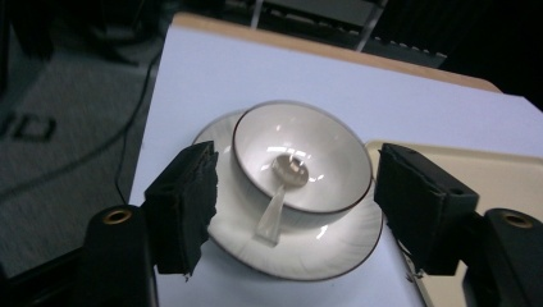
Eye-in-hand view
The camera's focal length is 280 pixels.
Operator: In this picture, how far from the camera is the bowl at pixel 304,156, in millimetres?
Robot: Roughly 266 millimeters.
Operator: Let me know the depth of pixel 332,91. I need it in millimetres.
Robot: Roughly 429 millimeters.
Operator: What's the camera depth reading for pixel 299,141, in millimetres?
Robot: Roughly 262 millimeters.
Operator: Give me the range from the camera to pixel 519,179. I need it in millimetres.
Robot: Roughly 411 millimeters.
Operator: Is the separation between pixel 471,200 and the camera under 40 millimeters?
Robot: No.
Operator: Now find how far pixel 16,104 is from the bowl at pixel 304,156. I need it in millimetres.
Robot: Roughly 1244 millimeters.
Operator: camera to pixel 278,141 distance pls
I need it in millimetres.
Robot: Roughly 254 millimeters.
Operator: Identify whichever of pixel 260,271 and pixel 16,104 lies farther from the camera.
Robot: Pixel 16,104.
